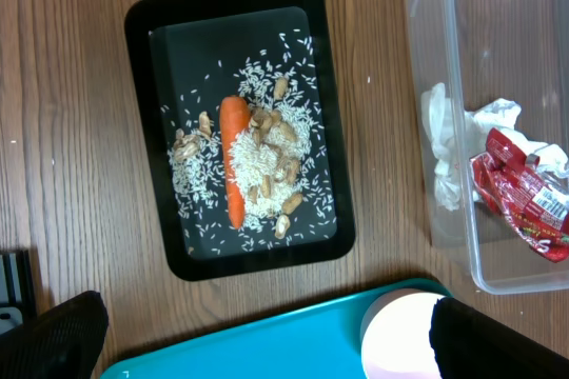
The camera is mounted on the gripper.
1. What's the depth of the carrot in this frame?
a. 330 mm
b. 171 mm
a
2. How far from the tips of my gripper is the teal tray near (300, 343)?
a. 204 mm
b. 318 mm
b
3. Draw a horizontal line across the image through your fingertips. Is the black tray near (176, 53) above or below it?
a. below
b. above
b
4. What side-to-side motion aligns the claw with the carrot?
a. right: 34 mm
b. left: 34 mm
b
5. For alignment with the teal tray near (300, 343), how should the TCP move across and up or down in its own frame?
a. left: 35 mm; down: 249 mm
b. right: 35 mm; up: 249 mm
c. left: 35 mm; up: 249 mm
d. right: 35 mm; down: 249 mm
d
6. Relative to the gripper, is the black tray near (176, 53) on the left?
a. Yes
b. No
a
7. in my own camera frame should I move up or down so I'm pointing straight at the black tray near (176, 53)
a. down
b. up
b
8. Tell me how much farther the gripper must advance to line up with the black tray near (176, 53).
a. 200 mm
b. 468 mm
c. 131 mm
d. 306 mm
d
